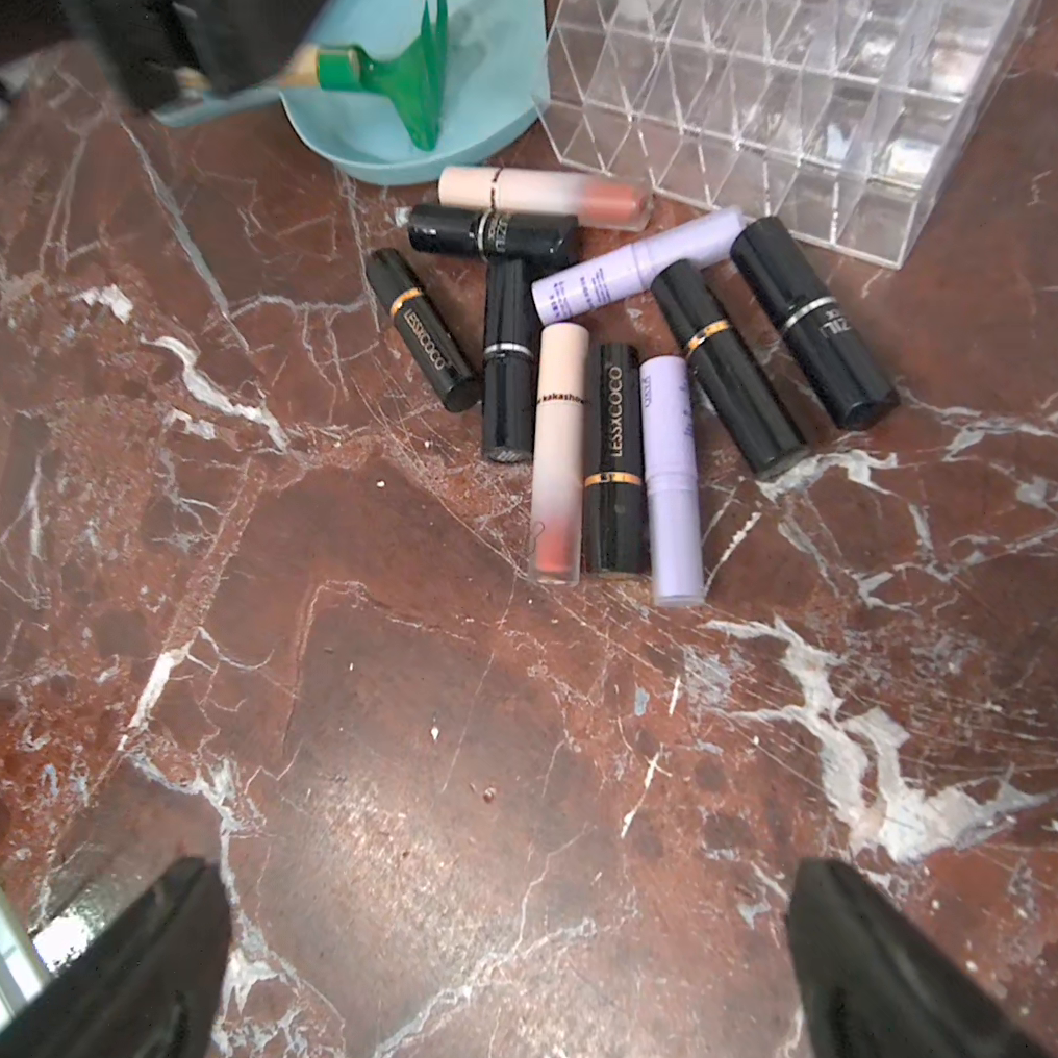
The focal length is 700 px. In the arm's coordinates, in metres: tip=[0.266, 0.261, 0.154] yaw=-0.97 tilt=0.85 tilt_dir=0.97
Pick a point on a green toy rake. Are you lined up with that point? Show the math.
Green toy rake: at (404, 74)
Spot straight below the gripper: (680, 800)
Error right in the picture ~ -0.108 m
Error up in the picture ~ 0.300 m
Picture right, in the arm's axes = (cos(yaw), sin(yaw)) = (cos(-0.97), sin(-0.97)) = (0.565, -0.825)
Picture up, in the arm's axes = (-sin(yaw), cos(yaw)) = (0.825, 0.565)
Move = error right * picture right + error up * picture up = -0.108 * (0.565, -0.825) + 0.300 * (0.825, 0.565) = (0.186, 0.259) m
Target = tip + move = (0.266, 0.261) + (0.186, 0.259) = (0.452, 0.520) m
Length of the move = sqrt(0.186**2 + 0.259**2) = 0.319 m
Lined up (within 0.02 m)? 0.319 >= 0.02, so no
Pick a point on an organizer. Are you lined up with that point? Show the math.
Organizer: at (828, 74)
Spot straight below the gripper: (680, 800)
Error right in the picture ~ 0.070 m
Error up in the picture ~ 0.228 m
Picture right, in the arm's axes = (cos(yaw), sin(yaw)) = (cos(-0.97), sin(-0.97)) = (0.565, -0.825)
Picture up, in the arm's axes = (-sin(yaw), cos(yaw)) = (0.825, 0.565)
Move = error right * picture right + error up * picture up = 0.070 * (0.565, -0.825) + 0.228 * (0.825, 0.565) = (0.228, 0.071) m
Target = tip + move = (0.266, 0.261) + (0.228, 0.071) = (0.494, 0.332) m
Length of the move = sqrt(0.228**2 + 0.071**2) = 0.239 m
Lined up (within 0.02 m)? 0.239 >= 0.02, so no
